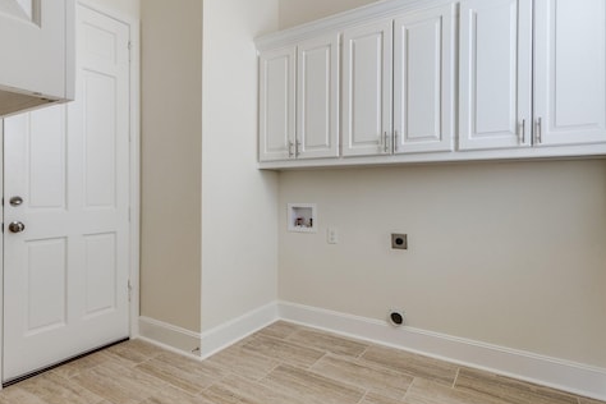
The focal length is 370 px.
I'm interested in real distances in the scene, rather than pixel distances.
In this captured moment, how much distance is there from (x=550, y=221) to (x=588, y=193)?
231 millimetres

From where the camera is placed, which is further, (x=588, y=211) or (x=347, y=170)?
(x=347, y=170)

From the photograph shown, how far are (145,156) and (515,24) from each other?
2.47m

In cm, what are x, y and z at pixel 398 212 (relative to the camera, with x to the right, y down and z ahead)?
(66, 8, 262)

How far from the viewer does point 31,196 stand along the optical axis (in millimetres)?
2140

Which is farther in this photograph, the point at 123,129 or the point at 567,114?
the point at 123,129

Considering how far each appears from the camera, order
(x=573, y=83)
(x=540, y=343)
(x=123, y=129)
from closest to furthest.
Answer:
1. (x=573, y=83)
2. (x=540, y=343)
3. (x=123, y=129)

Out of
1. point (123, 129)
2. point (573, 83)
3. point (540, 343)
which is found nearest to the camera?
point (573, 83)

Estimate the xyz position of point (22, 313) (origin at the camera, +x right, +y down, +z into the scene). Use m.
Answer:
(-1.65, 0.66, 2.09)

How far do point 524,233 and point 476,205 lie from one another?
302mm

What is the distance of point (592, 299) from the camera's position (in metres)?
2.10

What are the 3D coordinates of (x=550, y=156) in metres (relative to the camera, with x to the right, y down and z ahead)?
(1.24, -0.23, 1.93)

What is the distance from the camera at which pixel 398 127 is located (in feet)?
7.56

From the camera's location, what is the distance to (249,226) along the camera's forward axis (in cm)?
283

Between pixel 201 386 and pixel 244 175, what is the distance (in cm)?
143

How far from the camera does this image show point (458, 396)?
6.70ft

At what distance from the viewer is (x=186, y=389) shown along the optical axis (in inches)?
80.5

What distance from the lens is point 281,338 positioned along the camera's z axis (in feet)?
9.06

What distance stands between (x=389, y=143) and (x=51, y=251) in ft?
7.28

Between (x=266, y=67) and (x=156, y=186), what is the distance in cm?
122

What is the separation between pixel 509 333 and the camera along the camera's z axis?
229 centimetres

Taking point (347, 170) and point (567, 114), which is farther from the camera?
point (347, 170)

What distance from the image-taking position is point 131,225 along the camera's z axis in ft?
8.80
